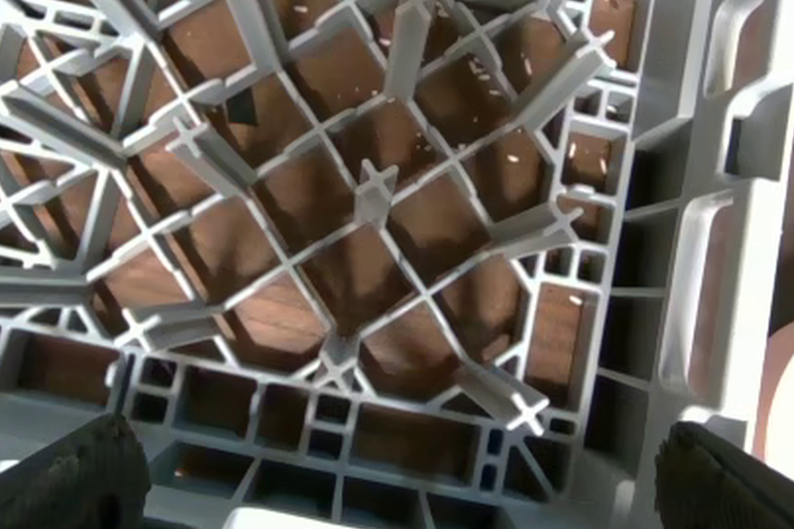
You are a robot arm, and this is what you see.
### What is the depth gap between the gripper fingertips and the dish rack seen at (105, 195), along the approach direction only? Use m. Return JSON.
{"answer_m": 0.158}

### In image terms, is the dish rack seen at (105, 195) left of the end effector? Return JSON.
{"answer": true}

